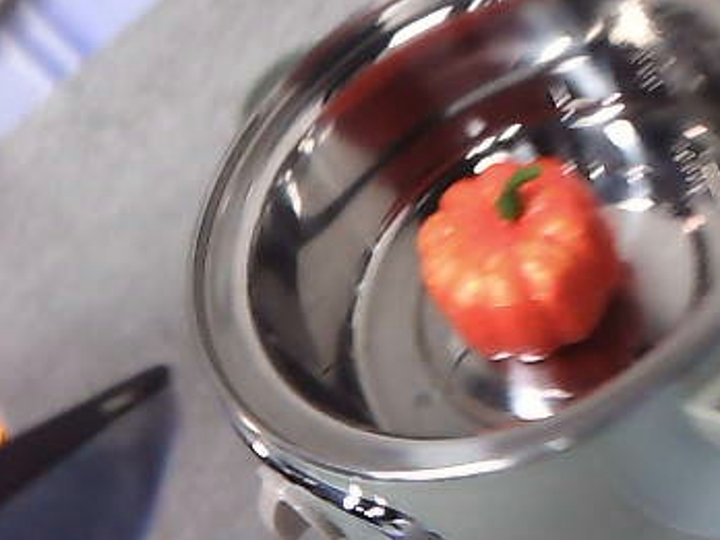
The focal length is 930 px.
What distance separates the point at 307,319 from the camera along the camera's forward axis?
15.97 inches

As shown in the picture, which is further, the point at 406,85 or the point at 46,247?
the point at 46,247

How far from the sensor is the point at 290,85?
405 mm

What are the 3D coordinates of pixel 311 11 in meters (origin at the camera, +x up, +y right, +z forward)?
(0.191, -0.036, 0.690)

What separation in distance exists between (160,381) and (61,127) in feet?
2.256

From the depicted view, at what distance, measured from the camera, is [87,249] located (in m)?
0.656

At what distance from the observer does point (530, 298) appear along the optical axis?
0.346 metres

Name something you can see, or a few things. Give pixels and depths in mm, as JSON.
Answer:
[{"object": "pumpkin", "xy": [520, 259], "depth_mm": 343}]

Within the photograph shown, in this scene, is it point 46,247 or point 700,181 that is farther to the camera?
point 46,247

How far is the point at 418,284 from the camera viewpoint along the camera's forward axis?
17.05 inches

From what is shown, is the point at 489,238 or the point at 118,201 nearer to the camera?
the point at 489,238

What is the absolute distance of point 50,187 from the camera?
28.50 inches

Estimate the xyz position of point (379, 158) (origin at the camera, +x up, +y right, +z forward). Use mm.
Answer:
(52, 9, 431)

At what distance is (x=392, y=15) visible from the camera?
40.1 centimetres

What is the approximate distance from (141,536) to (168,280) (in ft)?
1.632

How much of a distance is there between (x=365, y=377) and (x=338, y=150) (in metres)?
0.101

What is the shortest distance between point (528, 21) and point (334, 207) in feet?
0.390

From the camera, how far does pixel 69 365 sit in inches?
23.63
